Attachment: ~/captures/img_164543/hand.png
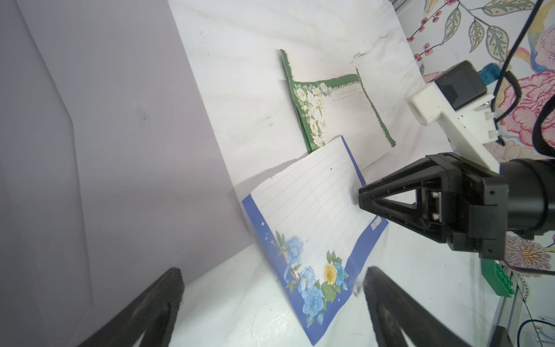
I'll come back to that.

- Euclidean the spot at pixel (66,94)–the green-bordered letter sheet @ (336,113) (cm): 25.3
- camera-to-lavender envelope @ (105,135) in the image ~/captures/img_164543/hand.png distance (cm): 12.2
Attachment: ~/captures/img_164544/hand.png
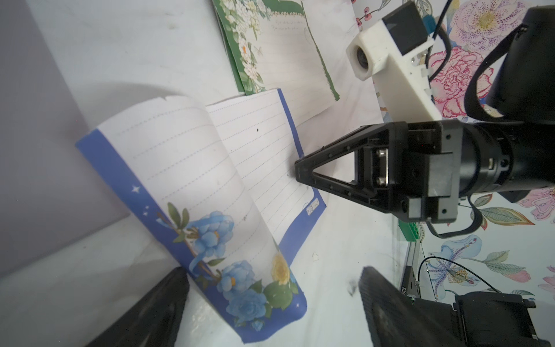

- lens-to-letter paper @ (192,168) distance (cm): 9.1
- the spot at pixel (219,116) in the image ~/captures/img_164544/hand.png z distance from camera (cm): 13.1
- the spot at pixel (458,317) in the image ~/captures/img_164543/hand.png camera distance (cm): 28.6
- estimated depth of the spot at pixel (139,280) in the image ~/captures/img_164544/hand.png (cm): 8.5
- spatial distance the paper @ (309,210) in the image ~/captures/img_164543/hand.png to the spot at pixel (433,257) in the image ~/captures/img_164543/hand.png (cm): 24.5
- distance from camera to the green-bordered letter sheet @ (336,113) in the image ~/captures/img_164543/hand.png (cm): 25.9
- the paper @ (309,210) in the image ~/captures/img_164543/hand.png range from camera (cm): 19.2
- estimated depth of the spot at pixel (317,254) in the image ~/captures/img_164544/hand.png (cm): 18.7
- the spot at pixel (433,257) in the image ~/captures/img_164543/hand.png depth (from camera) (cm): 29.4
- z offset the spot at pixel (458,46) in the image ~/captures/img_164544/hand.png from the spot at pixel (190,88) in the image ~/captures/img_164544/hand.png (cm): 33.7
